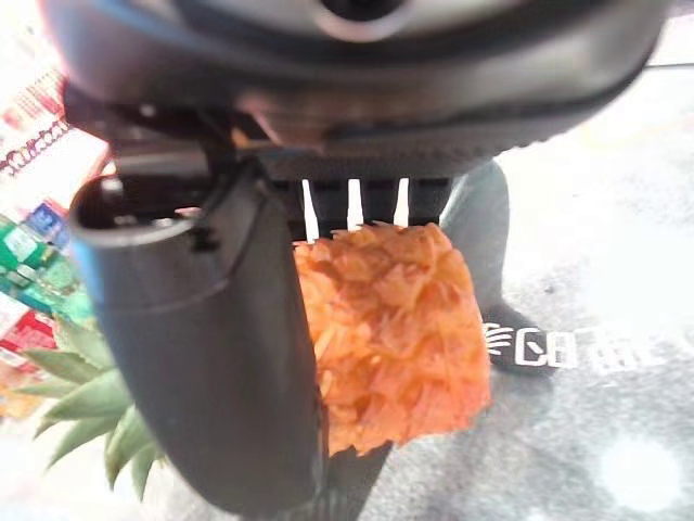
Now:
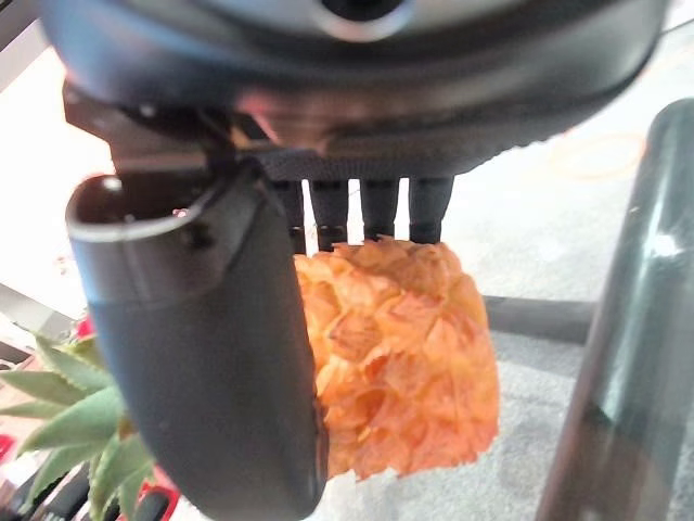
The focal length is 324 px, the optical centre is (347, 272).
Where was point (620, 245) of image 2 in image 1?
hidden
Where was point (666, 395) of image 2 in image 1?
hidden
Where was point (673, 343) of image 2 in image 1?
hidden
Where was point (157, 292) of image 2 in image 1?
on the gripper
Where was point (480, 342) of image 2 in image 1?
moved
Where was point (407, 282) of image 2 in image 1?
moved
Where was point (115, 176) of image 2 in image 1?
on the gripper
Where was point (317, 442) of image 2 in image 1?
on the gripper
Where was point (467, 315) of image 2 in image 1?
moved
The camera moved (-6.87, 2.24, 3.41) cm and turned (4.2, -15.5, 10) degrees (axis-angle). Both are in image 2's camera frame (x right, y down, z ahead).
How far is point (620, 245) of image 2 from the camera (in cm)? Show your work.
In image 1: hidden, so can't triangulate
Estimated depth ≈ 20.4 cm
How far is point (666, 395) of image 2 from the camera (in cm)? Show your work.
In image 1: hidden, so can't triangulate
Estimated depth ≈ 14.8 cm
